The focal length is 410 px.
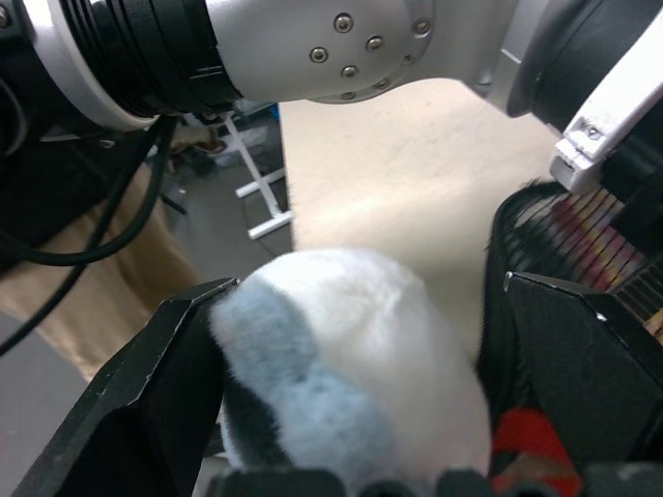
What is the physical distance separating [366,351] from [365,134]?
26.9 cm

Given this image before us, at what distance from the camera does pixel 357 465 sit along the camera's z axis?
0.062 metres

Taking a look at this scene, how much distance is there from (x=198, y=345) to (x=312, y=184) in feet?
0.738

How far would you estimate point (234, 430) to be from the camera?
2.95 inches

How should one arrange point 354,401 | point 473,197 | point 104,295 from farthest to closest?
point 104,295
point 473,197
point 354,401

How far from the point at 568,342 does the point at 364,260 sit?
1.64 inches

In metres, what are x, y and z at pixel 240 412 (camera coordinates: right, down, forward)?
(-0.016, 0.030, 0.075)

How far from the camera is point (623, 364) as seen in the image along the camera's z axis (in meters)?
0.063

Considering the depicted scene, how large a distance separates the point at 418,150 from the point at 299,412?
0.236 metres

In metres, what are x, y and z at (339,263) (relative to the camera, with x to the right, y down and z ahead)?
(0.003, 0.003, 0.085)

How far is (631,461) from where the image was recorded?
0.062 metres

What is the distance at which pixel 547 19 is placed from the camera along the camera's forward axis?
0.098 meters

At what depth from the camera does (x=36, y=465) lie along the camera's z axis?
54 millimetres

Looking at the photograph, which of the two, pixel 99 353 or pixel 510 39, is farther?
pixel 99 353

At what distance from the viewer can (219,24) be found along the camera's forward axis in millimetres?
104

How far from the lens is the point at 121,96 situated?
4.94 inches

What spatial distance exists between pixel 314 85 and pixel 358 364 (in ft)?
0.283

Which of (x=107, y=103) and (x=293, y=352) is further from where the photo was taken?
(x=107, y=103)

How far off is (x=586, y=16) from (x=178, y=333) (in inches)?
4.42

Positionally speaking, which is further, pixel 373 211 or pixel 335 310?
pixel 373 211

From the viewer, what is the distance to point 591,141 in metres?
0.095

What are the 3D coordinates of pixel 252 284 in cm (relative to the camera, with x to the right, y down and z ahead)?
(-1.6, 0.8, 8.7)

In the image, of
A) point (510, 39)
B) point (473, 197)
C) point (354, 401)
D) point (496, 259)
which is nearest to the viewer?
point (354, 401)
